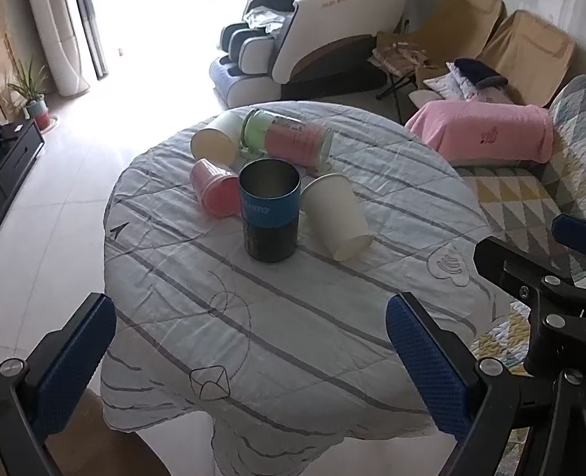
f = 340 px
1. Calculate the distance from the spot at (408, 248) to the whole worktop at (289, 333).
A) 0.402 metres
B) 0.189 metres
B
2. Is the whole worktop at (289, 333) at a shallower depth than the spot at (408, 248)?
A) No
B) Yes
B
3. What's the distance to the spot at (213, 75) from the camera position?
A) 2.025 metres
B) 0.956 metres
A
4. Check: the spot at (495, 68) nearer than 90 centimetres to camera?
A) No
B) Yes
A
